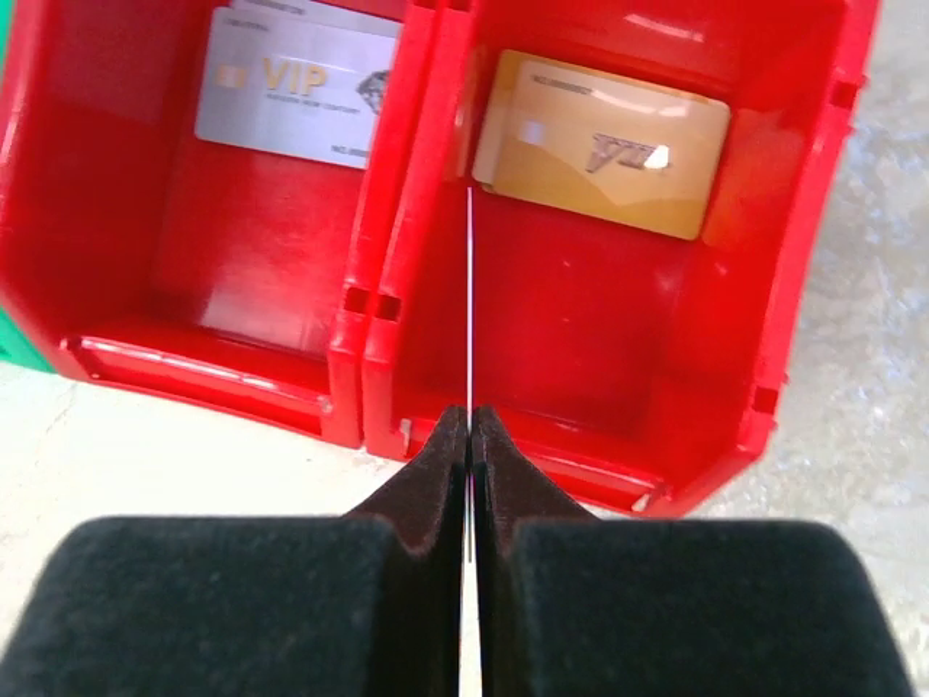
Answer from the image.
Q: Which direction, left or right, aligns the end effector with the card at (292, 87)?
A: left
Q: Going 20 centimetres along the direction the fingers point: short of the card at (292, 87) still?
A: no
